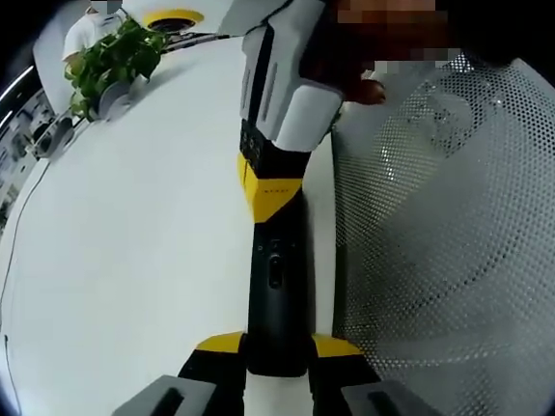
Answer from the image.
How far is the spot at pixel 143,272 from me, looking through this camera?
135 millimeters.

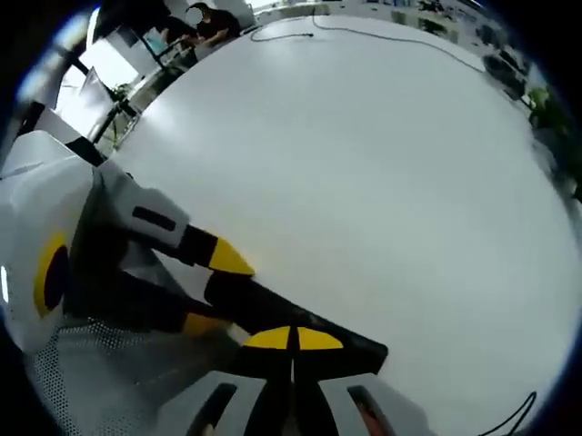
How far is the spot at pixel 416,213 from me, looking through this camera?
134 millimeters.

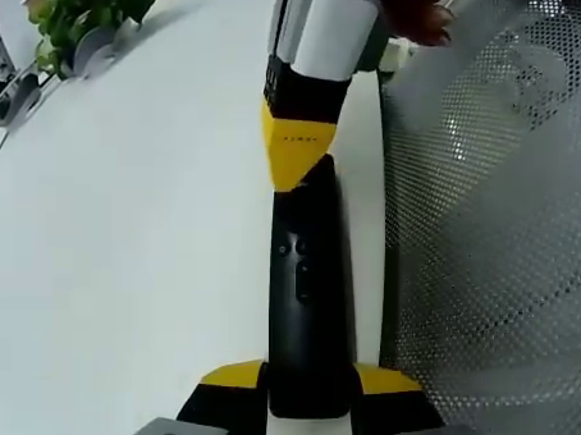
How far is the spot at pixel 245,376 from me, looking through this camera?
87 millimeters.

